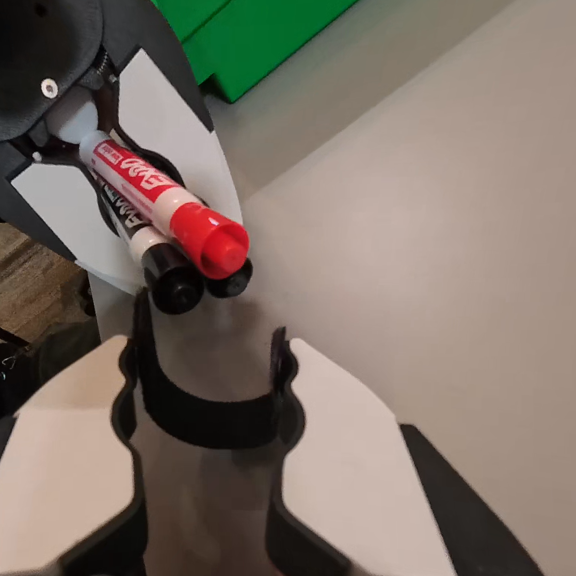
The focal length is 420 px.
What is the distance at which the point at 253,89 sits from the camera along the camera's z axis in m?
0.304

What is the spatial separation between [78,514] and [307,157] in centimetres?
21.9

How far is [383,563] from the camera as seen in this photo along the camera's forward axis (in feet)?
0.203

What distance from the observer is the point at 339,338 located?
0.178 metres

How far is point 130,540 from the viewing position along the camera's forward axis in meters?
0.062

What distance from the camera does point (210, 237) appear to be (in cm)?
12.6

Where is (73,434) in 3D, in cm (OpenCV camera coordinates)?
(-4.5, 3.0, 7.7)

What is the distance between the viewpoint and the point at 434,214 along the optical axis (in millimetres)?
196

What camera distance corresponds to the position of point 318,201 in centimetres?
22.6

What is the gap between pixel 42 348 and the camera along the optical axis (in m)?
0.332

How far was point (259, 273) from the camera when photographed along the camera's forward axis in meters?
0.214

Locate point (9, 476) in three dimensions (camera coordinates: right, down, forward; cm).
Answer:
(-5.2, 3.4, 6.4)

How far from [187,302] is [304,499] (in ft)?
0.268

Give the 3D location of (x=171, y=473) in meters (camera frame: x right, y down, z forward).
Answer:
(-0.051, 0.082, 0.166)
